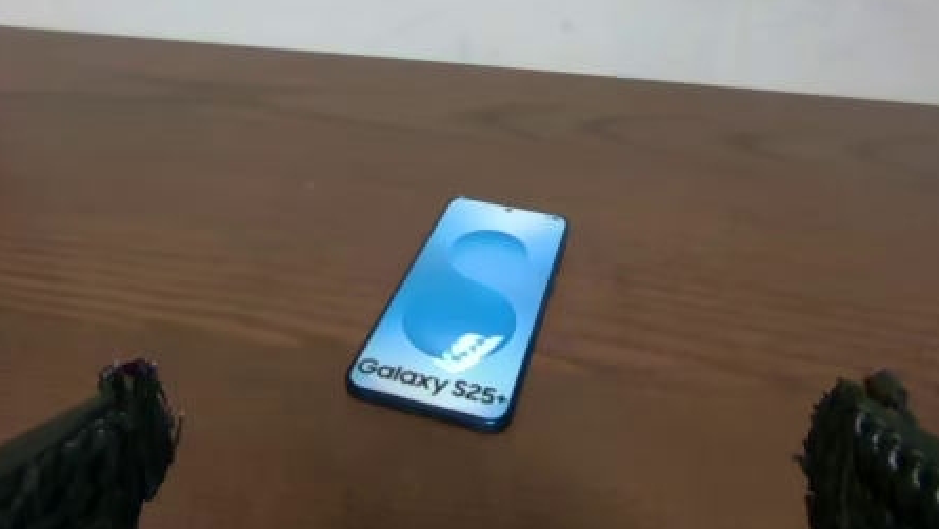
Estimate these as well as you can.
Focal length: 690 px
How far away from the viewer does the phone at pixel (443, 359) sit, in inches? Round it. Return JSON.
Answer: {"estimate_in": 12}
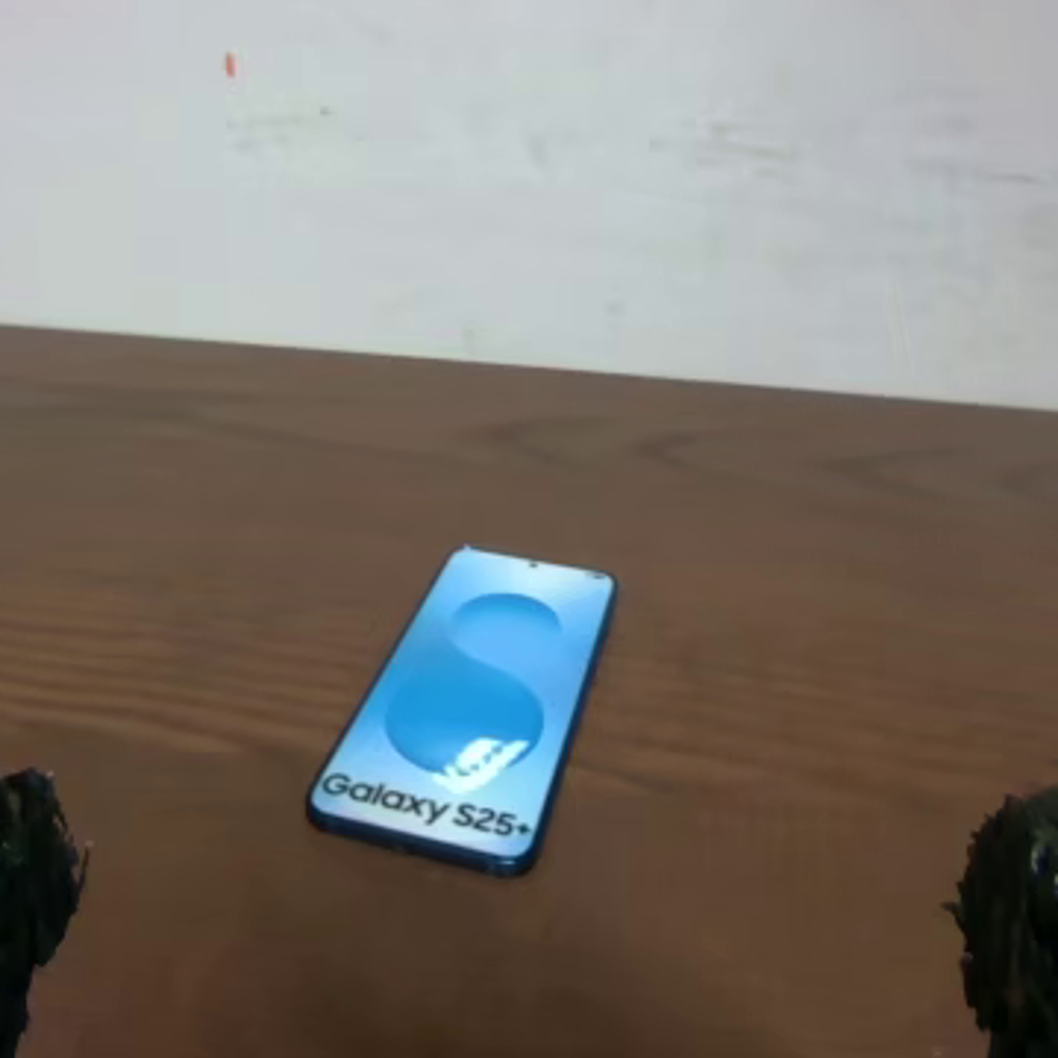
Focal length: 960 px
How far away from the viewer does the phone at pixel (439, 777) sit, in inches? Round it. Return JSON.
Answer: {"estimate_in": 12}
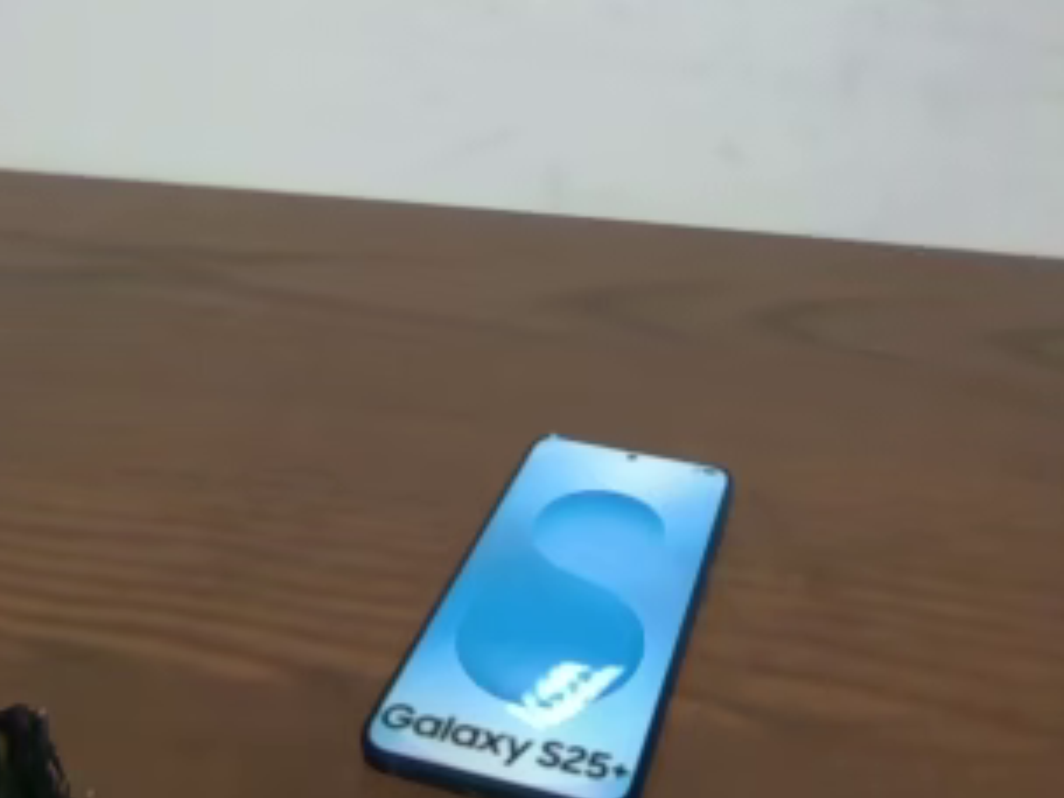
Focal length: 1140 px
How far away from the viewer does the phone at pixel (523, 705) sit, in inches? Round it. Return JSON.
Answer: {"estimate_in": 12}
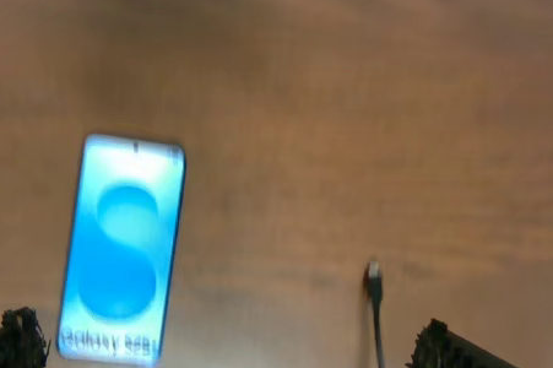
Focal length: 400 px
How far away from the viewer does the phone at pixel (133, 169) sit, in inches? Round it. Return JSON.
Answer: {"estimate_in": 11}
